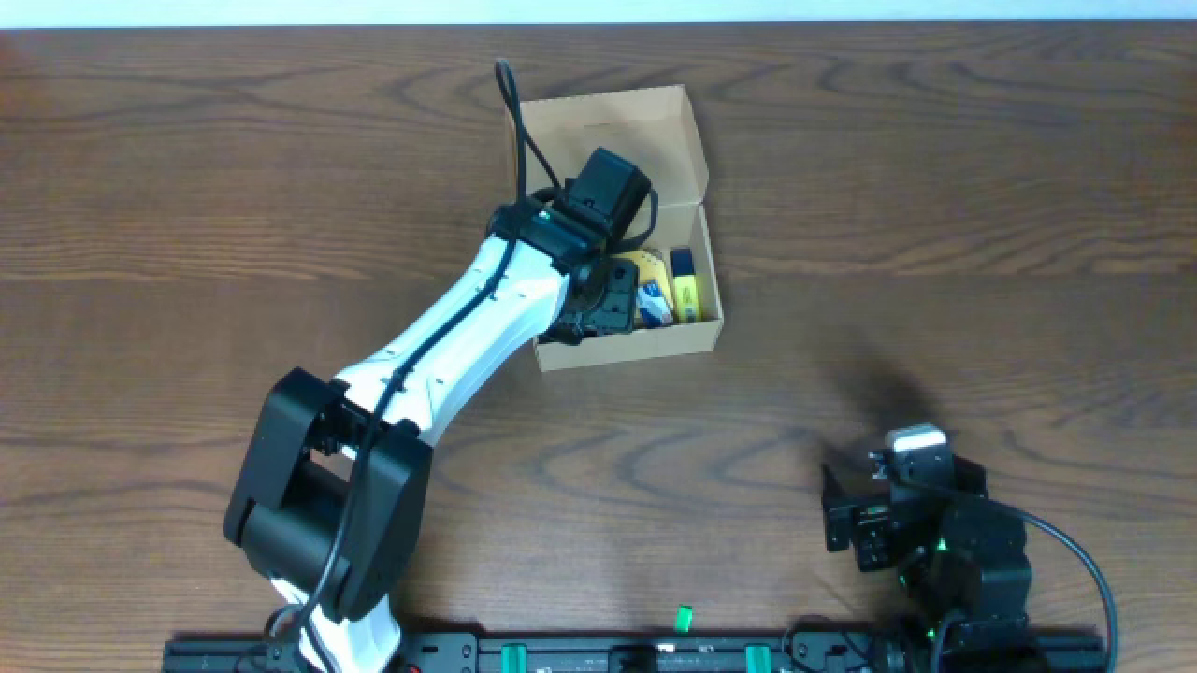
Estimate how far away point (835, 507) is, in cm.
73.1
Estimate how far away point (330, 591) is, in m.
0.471
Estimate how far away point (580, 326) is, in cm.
78.3
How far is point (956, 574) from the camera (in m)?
0.609
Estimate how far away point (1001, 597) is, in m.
0.587
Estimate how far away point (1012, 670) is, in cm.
59.0
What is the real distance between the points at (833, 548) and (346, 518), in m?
0.477
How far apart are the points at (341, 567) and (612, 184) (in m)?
0.347
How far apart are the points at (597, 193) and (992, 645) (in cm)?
44.2
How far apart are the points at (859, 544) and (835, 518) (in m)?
0.029
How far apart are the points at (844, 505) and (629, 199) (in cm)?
31.9
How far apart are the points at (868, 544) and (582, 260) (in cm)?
36.2
